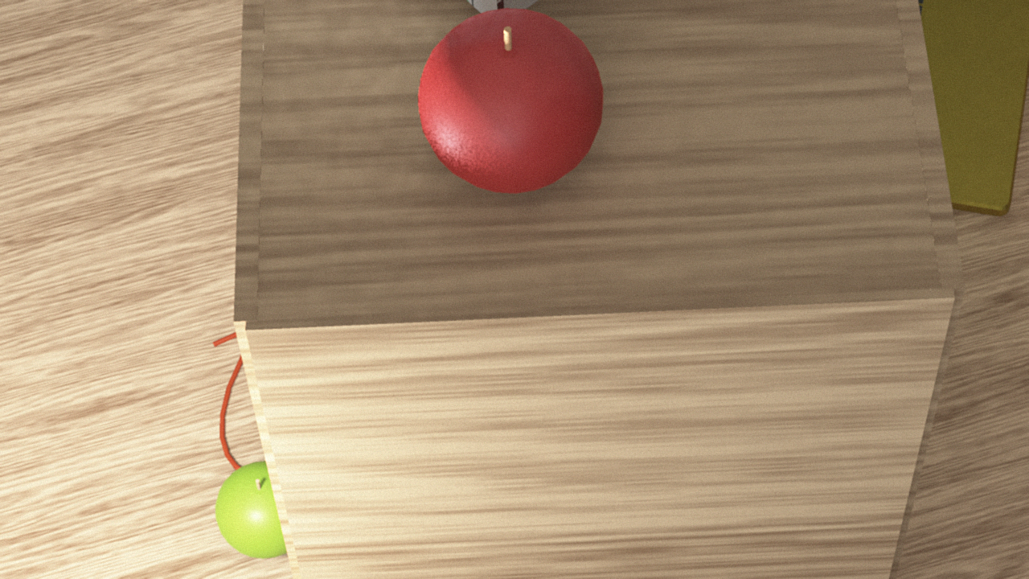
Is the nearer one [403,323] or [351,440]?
[403,323]

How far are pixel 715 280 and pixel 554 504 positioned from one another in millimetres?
155

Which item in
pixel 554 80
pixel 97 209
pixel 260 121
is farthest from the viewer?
pixel 97 209

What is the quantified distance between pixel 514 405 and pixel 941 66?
38.40 inches

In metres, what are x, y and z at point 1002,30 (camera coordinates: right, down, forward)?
(0.367, -0.194, 1.825)

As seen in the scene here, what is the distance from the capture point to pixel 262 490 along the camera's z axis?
1.576 meters

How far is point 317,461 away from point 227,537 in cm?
66.2

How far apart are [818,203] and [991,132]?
3.043 ft

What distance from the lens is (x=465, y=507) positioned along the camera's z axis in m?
0.978

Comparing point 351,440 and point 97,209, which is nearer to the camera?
point 351,440

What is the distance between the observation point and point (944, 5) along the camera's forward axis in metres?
1.840

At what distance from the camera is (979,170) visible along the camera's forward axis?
1.756 meters

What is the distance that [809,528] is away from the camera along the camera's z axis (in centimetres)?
100.5

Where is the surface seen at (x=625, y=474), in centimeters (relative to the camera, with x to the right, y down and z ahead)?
(4.4, 7.3, 96.0)

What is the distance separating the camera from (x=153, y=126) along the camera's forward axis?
1.812 meters

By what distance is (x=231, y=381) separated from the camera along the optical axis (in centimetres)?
168.6

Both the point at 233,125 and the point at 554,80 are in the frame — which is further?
the point at 233,125

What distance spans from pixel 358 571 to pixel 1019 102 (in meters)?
0.919

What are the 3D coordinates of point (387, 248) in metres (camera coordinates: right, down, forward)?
(-0.046, -0.015, 0.876)

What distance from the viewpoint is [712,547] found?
101.6 cm

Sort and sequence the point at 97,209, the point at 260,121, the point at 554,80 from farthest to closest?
the point at 97,209
the point at 260,121
the point at 554,80

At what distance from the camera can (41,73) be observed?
1.842m

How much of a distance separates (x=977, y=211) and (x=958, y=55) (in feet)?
0.446
